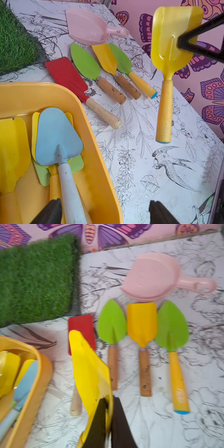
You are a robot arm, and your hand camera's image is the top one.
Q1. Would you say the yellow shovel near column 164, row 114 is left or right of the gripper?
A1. right

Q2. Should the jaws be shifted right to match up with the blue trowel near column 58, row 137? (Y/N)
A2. N

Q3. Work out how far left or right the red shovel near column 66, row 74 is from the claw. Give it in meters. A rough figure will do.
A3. 0.09 meters left

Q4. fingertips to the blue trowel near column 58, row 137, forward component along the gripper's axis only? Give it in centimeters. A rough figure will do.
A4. about 14 centimeters

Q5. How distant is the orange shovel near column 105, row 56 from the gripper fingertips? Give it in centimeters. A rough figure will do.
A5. about 39 centimeters

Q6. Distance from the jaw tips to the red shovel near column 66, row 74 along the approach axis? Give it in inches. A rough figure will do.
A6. about 11 inches

